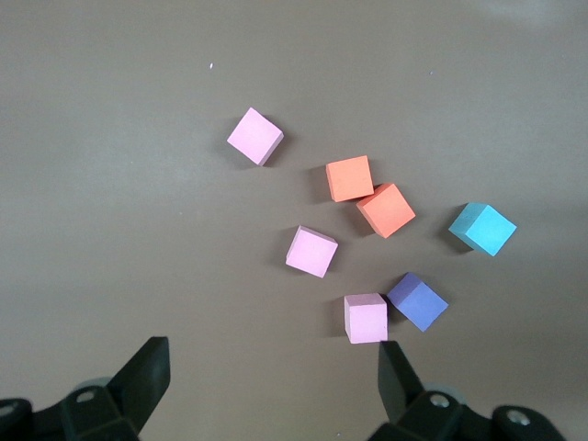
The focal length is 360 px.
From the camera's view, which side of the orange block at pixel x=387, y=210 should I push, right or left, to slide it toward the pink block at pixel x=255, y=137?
Right
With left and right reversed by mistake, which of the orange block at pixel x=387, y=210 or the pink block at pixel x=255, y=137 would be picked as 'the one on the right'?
The pink block
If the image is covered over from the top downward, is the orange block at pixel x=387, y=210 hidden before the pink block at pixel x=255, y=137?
No
